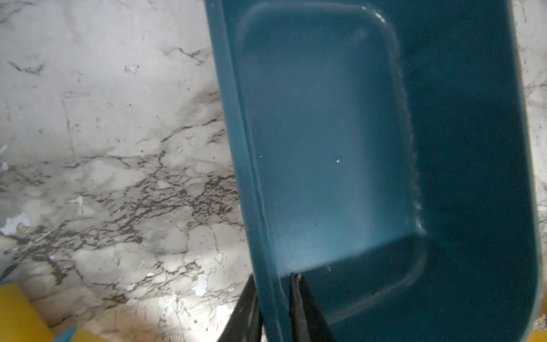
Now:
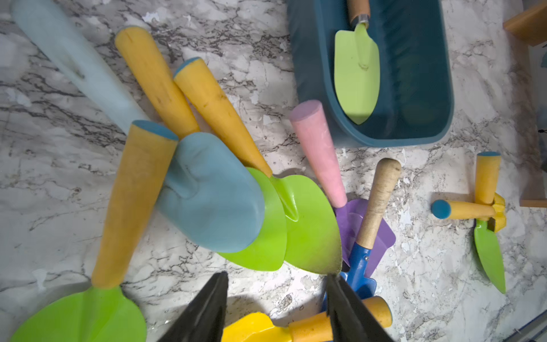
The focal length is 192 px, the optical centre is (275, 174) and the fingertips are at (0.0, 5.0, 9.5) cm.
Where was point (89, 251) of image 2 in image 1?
out of view
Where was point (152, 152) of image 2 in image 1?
out of view
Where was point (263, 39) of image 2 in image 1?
[208, 187]
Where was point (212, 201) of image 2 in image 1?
out of view
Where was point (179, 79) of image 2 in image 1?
out of view
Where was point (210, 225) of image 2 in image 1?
out of view
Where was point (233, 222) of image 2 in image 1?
out of view
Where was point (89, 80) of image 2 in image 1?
out of view
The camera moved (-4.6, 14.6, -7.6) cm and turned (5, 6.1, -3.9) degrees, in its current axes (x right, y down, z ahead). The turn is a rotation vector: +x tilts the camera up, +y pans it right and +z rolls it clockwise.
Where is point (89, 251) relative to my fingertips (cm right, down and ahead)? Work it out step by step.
Match in image 1: out of view, so can't triangulate
Depth by eye: about 13.6 cm
Right of the camera: about -13.3 cm
Down from the camera: about 5.1 cm
From the fingertips = (right, down, depth) - fingertips = (-13.3, 5.1, 13.6) - (0.0, 5.0, 9.5) = (-13.3, 0.1, 4.1) cm
Between the fingers? no
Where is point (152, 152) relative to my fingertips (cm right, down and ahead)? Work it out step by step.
Match in image 1: out of view, so can't triangulate
Depth by eye: about 11.1 cm
Right of the camera = (x - centre x) * depth / focal length = (152 - 275) * 11.1 / 192 = -7.1 cm
Down from the camera = (y - centre y) * depth / focal length = (152 - 174) * 11.1 / 192 = -1.3 cm
From the fingertips = (right, down, depth) - fingertips = (-7.1, -1.3, 11.1) - (0.0, 5.0, 9.5) = (-7.1, -6.3, 1.6) cm
Between the fingers? no
